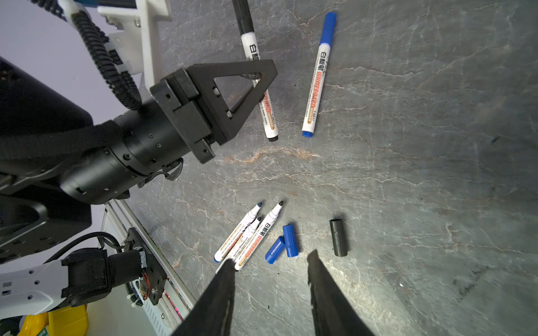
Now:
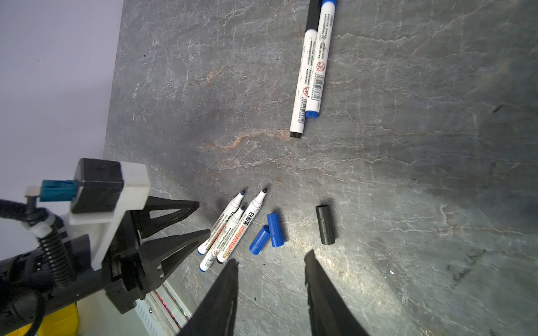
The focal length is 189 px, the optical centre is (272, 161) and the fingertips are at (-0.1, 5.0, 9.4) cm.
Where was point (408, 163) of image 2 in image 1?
[416, 183]
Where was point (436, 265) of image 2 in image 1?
[443, 279]
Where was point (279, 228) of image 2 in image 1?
[294, 239]
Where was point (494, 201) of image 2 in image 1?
[495, 222]
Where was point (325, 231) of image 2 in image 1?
[338, 244]
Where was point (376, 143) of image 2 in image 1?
[386, 165]
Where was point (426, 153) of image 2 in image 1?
[432, 176]
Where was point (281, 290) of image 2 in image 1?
[295, 299]
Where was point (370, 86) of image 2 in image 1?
[380, 114]
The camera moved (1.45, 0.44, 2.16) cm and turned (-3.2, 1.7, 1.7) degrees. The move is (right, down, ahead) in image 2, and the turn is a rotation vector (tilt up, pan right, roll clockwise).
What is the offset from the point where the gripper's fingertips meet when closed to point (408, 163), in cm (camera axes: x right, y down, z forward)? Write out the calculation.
Match in image 1: (416, 183)
Lens distortion: small
Corrected for the turn = (416, 183) rotated by (3.2, -1.7, -1.7) degrees = (407, 168)
Shift in y = 168 - 163 = 5 px, too small to triangulate
Depth by eye ≈ 15.6 cm
Right of the camera = (x - centre x) × depth / focal length = (408 - 272) × 15.6 / 189 = 11.2 cm
Down from the camera = (y - centre y) × depth / focal length = (163 - 161) × 15.6 / 189 = 0.2 cm
Offset = (right, down, depth) - fingertips = (11.2, 0.2, 15.6) - (-0.1, 5.0, 9.4) = (11.3, -4.8, 6.2) cm
Is that point where the fingertips would close? no
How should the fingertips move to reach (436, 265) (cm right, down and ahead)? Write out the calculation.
Match in image 1: (443, 279)
Lens distortion: small
Corrected for the turn = (443, 279) rotated by (3.2, -1.7, -1.7) degrees = (431, 257)
Shift in y = 257 - 265 = -8 px, too small to triangulate
Depth by eye ≈ 14.5 cm
Right of the camera ≈ 12.6 cm
Down from the camera ≈ 7.5 cm
Offset = (right, down, depth) - fingertips = (12.6, 7.5, 14.5) - (-0.1, 5.0, 9.4) = (12.7, 2.5, 5.1) cm
Is that point where the fingertips would close? no
